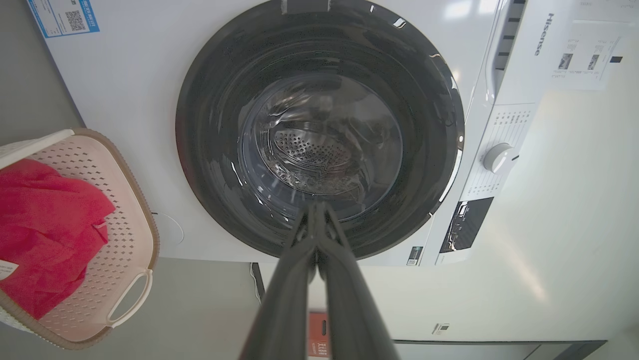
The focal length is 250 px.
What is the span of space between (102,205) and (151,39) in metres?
0.304

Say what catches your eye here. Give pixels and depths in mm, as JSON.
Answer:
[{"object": "basket", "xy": [127, 224], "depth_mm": 474}]

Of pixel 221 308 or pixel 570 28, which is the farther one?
pixel 221 308

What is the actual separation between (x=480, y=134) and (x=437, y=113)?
0.349 ft

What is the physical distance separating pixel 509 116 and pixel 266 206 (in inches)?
18.72

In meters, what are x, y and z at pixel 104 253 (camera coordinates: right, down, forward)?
(-0.420, 0.161, 0.465)

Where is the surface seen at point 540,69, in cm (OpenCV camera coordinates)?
(34.8, -15.9, 36.2)

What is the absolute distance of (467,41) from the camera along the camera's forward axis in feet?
1.148

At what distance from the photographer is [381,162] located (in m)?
0.469

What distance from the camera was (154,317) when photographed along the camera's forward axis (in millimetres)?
677

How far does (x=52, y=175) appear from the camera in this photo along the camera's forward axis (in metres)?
0.365

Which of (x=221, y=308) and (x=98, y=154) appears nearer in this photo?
(x=98, y=154)

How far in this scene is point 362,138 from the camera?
1.536ft

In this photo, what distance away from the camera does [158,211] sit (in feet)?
1.857

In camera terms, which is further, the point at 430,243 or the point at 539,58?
the point at 430,243

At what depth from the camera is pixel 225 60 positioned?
36.6 cm

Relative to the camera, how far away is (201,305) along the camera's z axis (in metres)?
0.931

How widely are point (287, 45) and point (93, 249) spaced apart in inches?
19.47
